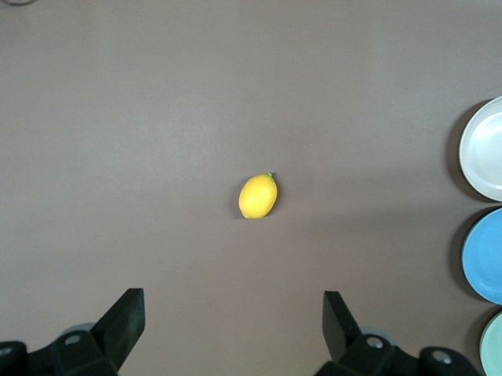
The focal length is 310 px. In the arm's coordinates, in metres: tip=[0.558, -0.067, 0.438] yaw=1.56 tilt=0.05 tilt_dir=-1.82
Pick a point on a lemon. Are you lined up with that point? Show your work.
Lemon: at (257, 197)
Where the gripper would land: (259, 209)
Error right in the image ≈ -0.001 m
Error up in the image ≈ 0.023 m
Image right, in the arm's axes = (cos(yaw), sin(yaw)) = (cos(1.56), sin(1.56)) = (0.011, 1.000)
Image up, in the arm's axes = (-sin(yaw), cos(yaw)) = (-1.000, 0.011)
Move = error right × image right + error up × image up = -0.001 × (0.011, 1.000) + 0.023 × (-1.000, 0.011) = (-0.023, -0.001) m
Target = tip + move = (0.558, -0.067) + (-0.023, -0.001) = (0.535, -0.068) m
Length of the move = √((-0.023)² + (-0.001)²) = 0.023 m
Lined up (within 0.02 m)? 0.023 ≥ 0.02, so no
